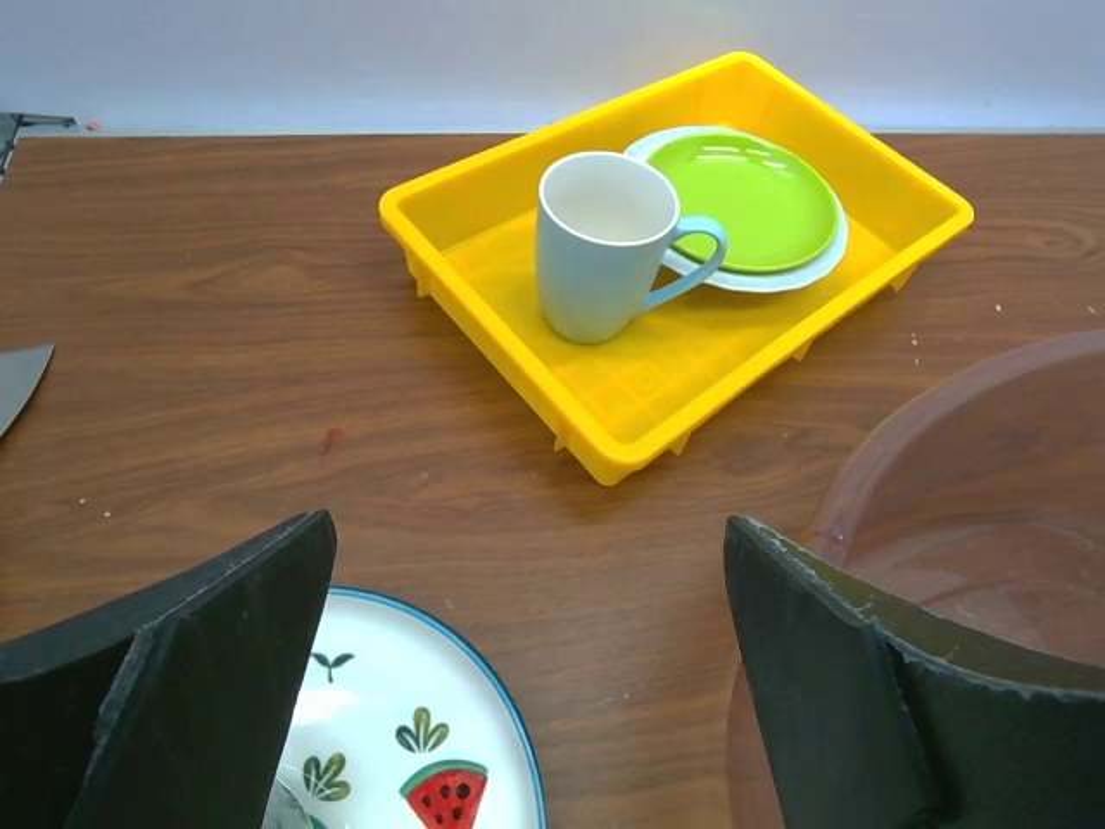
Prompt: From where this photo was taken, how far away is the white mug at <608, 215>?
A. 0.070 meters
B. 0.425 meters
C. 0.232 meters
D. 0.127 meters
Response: B. 0.425 meters

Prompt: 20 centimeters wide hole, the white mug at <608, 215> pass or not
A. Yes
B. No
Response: A. Yes

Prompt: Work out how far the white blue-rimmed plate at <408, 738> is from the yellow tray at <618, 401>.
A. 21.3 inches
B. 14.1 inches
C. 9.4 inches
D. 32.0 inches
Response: C. 9.4 inches

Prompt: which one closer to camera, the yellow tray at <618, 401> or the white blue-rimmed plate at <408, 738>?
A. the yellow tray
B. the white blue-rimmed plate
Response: B. the white blue-rimmed plate

